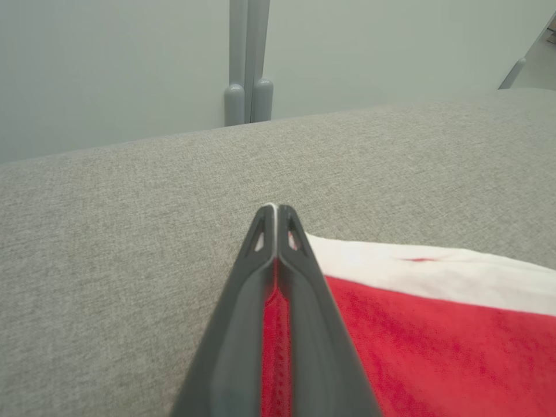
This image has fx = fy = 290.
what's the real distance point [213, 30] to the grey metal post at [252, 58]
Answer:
8.2 centimeters
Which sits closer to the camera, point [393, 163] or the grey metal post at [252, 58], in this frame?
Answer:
point [393, 163]
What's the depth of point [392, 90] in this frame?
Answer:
69.8 centimeters
